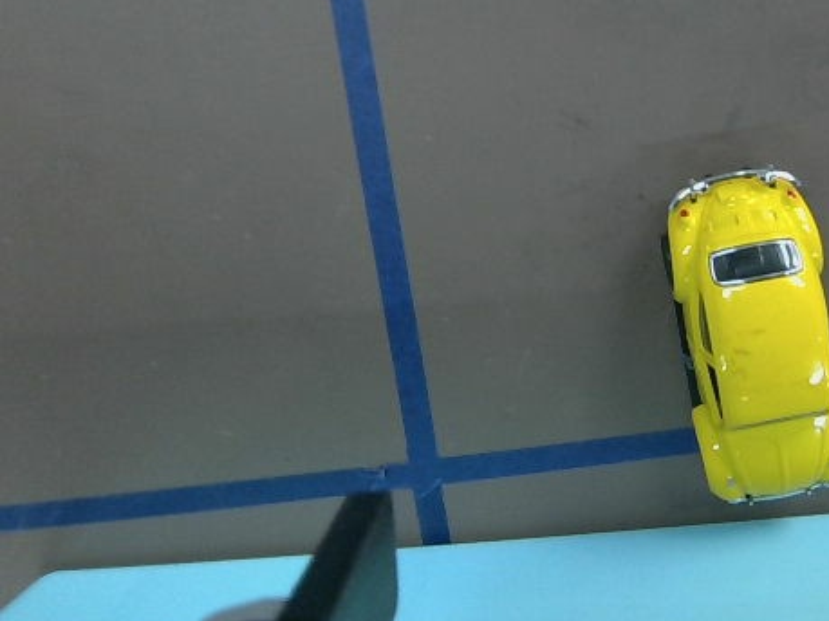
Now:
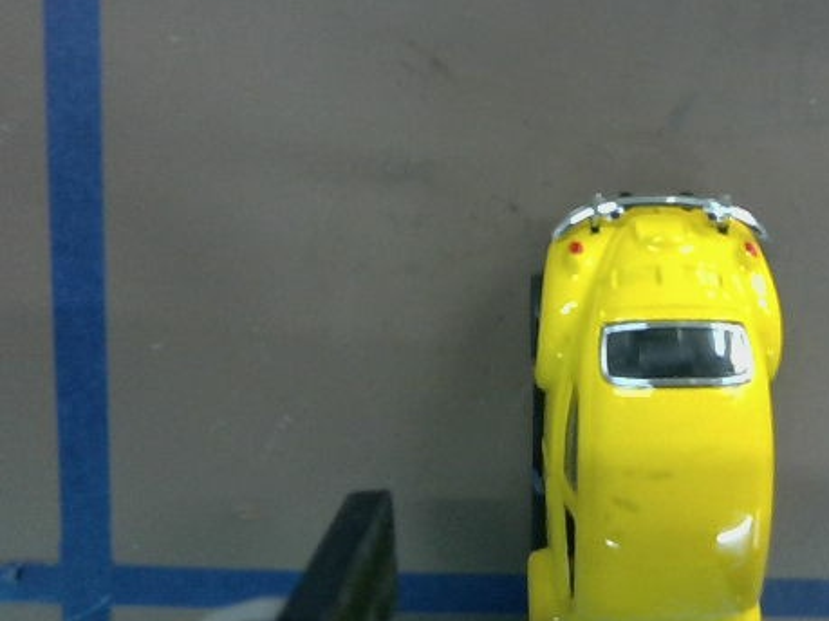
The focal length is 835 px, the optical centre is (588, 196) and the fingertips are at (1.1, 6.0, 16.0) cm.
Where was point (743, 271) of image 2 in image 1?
[789, 208]
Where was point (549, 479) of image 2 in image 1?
[695, 354]
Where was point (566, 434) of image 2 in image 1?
[699, 323]
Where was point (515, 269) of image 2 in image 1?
[649, 234]
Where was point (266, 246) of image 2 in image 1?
[499, 248]
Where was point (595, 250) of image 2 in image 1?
[696, 212]
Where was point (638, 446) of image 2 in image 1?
[742, 317]
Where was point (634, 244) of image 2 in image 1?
[719, 204]
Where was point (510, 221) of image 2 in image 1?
[640, 205]
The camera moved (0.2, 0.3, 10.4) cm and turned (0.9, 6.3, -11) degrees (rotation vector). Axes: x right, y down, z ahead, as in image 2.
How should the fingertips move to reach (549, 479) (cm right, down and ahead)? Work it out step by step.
Same point in image 1: (695, 354)
Lens distortion: small
Without the rotation = (695, 354) rotated by (-0.9, -6.3, 11) degrees = (570, 375)
Parallax in y = 375 - 479 = -104 px
Pixels from centre = 375 - 196 = 179 px
Depth = (focal length * move down - pixels from centre * move ahead) / parallax = (835 * 0.3 - 179 * 10.4) / (-104) = (250.5 - 1861.6) / (-104) = -1611.1 / (-104) = 15.5 cm
Right of the camera = (x - centre x) * depth / focal length = (549 - 588) * 15.5 / 835 = -0.7 cm
Down from the camera = (y - centre y) * depth / focal length = (479 - 196) * 15.5 / 835 = 5.3 cm
Offset = (right, down, depth) - fingertips = (-0.7, 5.3, 15.5) - (1.1, 6.0, 16.0) = (-1.8, -0.7, -0.5) cm
Between the fingers? yes
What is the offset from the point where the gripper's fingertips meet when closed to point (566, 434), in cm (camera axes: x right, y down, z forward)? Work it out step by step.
Same point in image 1: (699, 323)
Lens distortion: small
Without the rotation = (699, 323) rotated by (-0.9, -6.3, 11) degrees = (580, 345)
Parallax in y = 345 - 434 = -89 px
Pixels from centre = 345 - 196 = 149 px
Depth = (focal length * move down - pixels from centre * move ahead) / parallax = (835 * 0.3 - 149 * 10.4) / (-89) = (250.5 - 1549.6) / (-89) = -1299.1 / (-89) = 14.6 cm
Right of the camera = (x - centre x) * depth / focal length = (566 - 588) * 14.6 / 835 = -0.4 cm
Down from the camera = (y - centre y) * depth / focal length = (434 - 196) * 14.6 / 835 = 4.2 cm
Offset = (right, down, depth) - fingertips = (-0.4, 4.2, 14.6) - (1.1, 6.0, 16.0) = (-1.5, -1.8, -1.4) cm
Between the fingers? no
